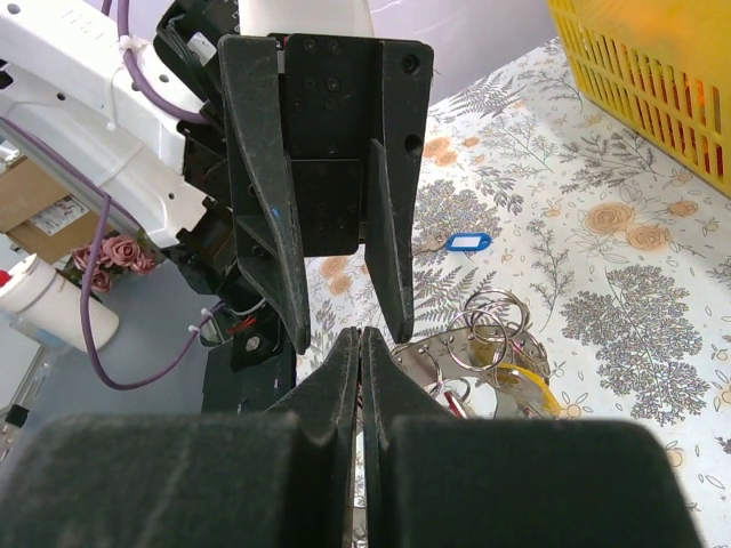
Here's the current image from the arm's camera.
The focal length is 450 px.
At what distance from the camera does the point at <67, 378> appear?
0.717 meters

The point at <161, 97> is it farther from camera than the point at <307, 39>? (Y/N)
Y

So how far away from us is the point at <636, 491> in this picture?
0.030 meters

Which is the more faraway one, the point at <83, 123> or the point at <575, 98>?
the point at <575, 98>

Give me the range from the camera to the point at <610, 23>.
0.375 meters

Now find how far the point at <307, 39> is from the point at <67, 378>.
0.752 meters

